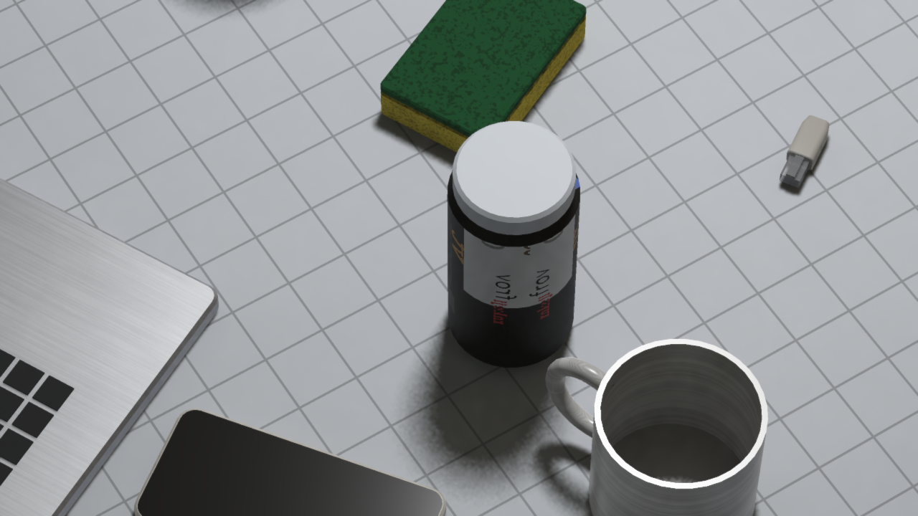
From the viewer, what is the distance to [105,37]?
75.86 inches

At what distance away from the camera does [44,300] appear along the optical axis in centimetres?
181.6

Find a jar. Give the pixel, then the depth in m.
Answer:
[512, 244], 1.700 m

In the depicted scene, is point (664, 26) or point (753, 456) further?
point (664, 26)

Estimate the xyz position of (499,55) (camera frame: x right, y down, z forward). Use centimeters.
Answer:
(2.3, -11.4, 188.6)

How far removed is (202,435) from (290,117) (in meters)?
0.216

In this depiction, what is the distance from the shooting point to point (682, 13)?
1.936 meters

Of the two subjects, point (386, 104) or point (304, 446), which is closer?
point (304, 446)

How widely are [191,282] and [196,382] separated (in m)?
0.057

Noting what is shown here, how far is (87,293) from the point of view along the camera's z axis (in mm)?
1818

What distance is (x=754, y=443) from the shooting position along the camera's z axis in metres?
1.729

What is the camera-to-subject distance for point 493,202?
5.548 feet

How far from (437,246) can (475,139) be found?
0.149 m

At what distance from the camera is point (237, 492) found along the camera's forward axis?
1755 mm

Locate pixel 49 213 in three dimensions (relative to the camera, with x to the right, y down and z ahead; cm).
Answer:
(-22.5, -2.5, 184.7)

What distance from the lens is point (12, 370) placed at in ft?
5.874

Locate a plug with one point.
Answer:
(805, 150)

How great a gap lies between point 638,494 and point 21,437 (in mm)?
331
